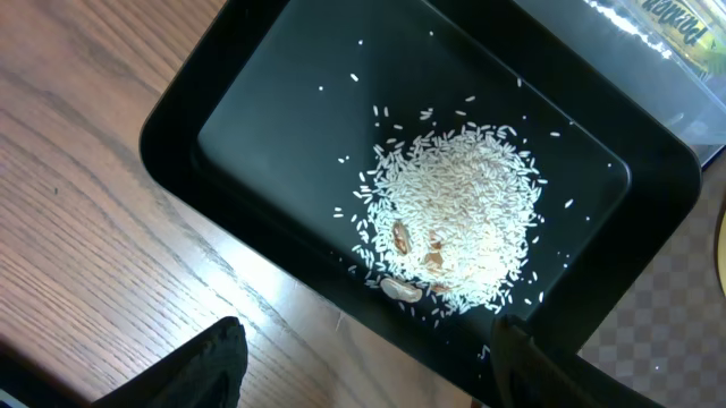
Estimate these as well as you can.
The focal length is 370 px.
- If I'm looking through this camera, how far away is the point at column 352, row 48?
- About 22.5 cm
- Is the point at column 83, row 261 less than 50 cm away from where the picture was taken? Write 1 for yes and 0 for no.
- 1
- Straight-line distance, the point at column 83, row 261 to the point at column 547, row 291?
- About 30.7 cm
